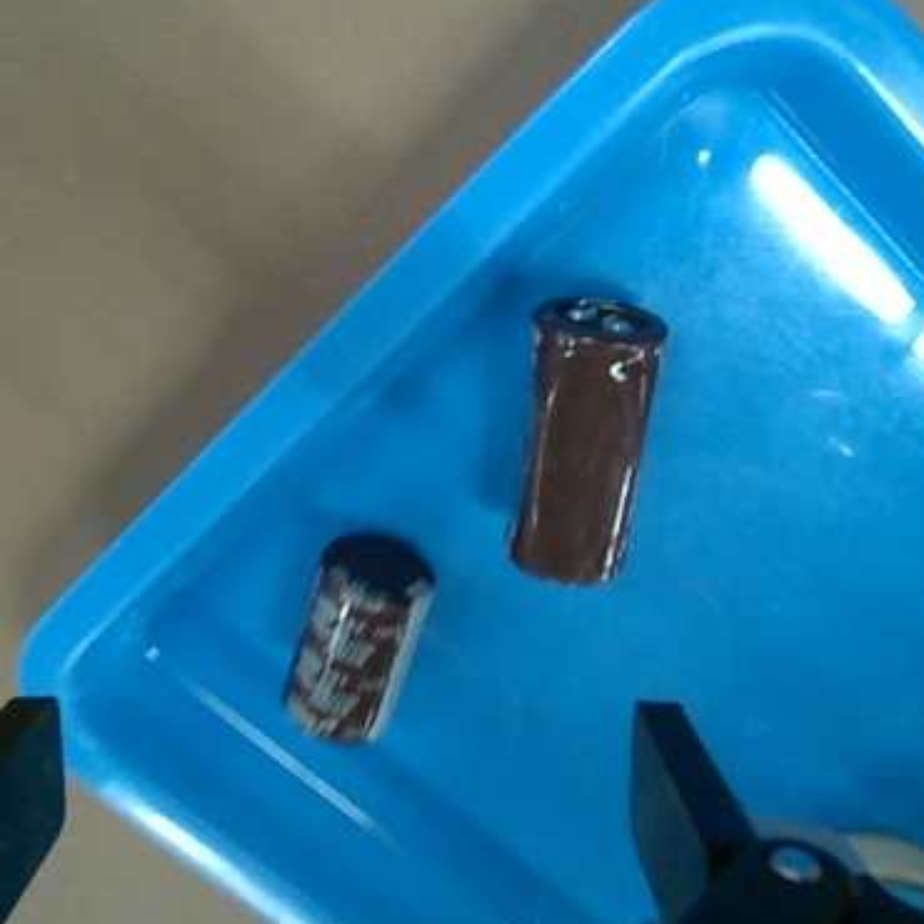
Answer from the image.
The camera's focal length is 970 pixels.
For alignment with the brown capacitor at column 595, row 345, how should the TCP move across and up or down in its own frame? 4.9 centimetres right, then 6.7 centimetres up
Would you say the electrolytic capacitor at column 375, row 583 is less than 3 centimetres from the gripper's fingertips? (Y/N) N
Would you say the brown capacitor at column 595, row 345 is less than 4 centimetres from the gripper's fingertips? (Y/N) N
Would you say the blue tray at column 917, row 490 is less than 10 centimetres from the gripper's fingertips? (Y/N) N
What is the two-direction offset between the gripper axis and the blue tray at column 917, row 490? 13.6 centimetres right, then 3.0 centimetres up
